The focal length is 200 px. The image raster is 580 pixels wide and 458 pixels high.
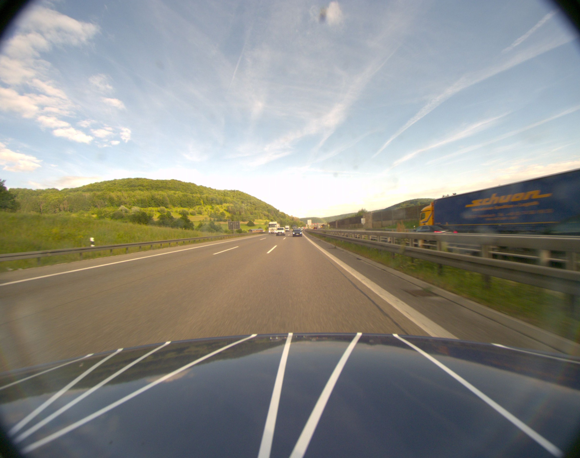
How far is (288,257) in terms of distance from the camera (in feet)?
37.9

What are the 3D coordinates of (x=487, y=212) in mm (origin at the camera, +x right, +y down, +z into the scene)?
(14765, -1429, 15332)

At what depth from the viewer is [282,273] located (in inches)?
297

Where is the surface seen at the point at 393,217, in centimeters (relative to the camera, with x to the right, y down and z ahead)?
(2790, -376, 5527)

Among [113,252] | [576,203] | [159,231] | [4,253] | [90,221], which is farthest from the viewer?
[159,231]

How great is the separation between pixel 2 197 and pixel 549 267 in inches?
2510

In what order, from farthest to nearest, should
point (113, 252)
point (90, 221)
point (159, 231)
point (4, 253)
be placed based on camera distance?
point (159, 231) > point (90, 221) > point (113, 252) > point (4, 253)

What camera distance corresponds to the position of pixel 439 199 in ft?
129

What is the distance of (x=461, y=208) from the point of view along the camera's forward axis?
58.1 ft

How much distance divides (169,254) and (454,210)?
24.3 metres

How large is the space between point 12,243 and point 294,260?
1727 centimetres

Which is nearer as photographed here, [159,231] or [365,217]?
[159,231]

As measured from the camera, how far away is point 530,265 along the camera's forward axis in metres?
4.34

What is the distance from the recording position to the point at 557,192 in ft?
36.8

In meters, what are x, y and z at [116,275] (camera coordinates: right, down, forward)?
(-6.84, 1.74, 7.97)

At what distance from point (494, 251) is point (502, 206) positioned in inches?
599

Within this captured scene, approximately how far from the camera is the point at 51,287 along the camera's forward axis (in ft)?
21.0

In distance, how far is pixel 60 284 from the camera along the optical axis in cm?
679

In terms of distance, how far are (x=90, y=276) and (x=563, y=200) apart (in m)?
22.9

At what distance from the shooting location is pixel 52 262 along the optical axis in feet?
39.8

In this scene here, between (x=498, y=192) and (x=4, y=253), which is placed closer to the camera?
(x=4, y=253)

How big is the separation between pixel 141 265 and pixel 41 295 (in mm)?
4569

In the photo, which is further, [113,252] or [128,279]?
[113,252]
